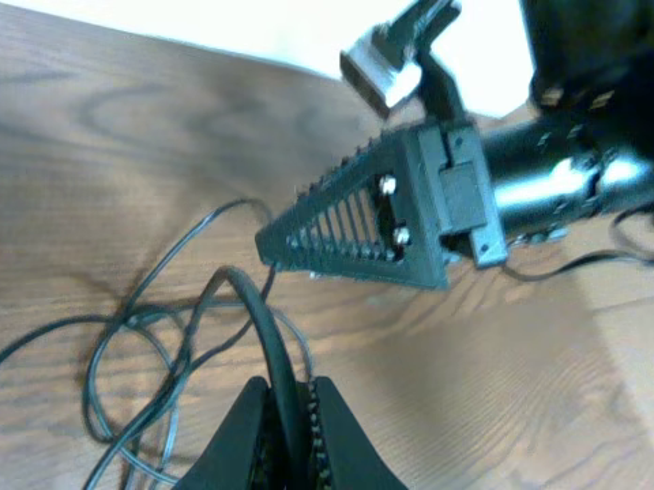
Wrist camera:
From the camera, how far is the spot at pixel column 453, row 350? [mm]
Estimated at 538 mm.
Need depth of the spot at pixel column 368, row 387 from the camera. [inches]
Estimated at 17.1 in.
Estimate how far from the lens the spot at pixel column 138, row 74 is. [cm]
Close to 39.9 cm.
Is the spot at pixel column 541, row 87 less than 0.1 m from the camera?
No.
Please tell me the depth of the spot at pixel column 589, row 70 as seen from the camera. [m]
0.205 m, roughly.
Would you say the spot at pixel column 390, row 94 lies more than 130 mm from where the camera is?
Yes.
